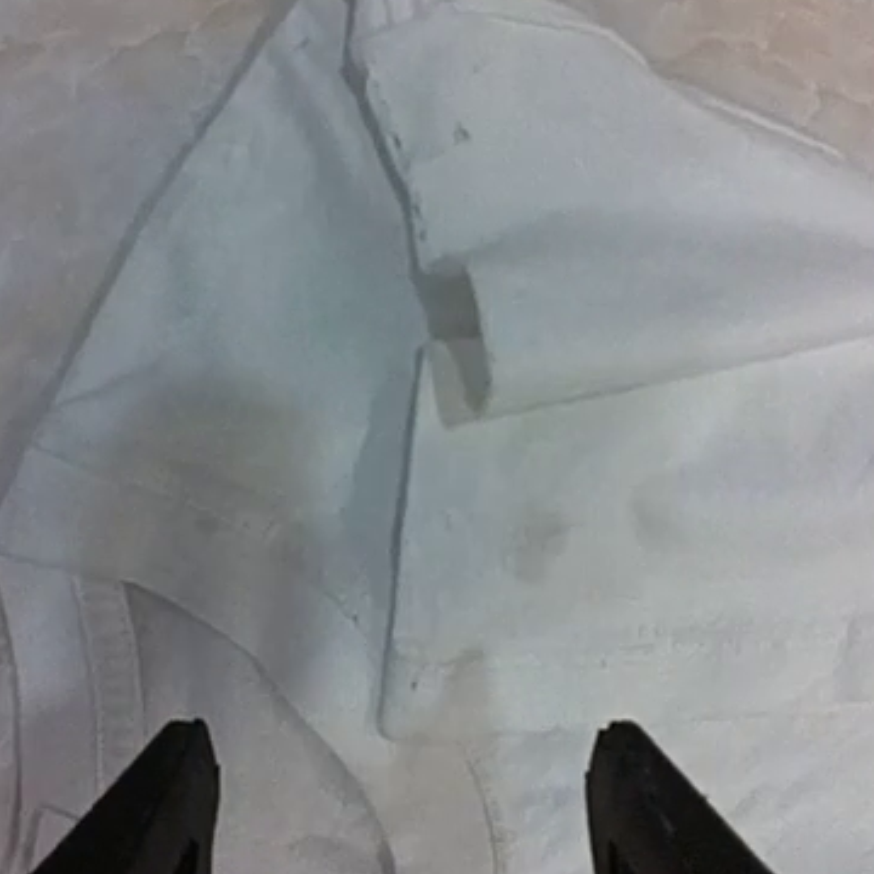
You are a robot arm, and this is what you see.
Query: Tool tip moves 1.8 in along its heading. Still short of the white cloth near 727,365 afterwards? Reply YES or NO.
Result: YES
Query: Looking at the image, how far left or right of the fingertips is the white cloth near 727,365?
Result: It comes to 0.071 m right.
